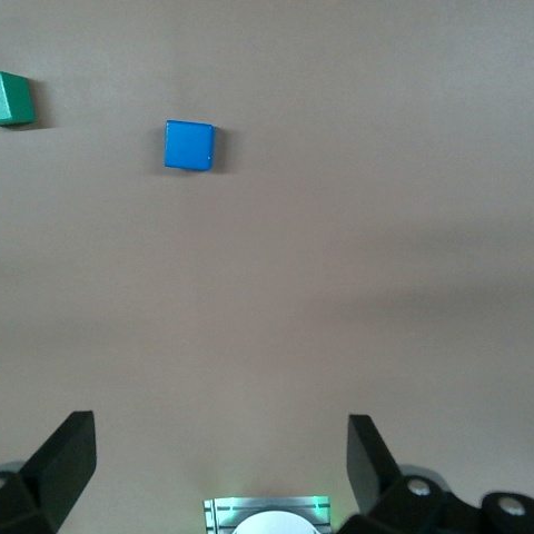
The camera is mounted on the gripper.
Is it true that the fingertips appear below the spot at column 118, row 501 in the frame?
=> No.
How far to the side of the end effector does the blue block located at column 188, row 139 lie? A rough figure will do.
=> 0.06 meters to the left.
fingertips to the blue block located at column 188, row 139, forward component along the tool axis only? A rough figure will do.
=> 0.32 meters ahead.
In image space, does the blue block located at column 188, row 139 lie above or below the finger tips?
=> In the photo, the blue block located at column 188, row 139 is above the finger tips.
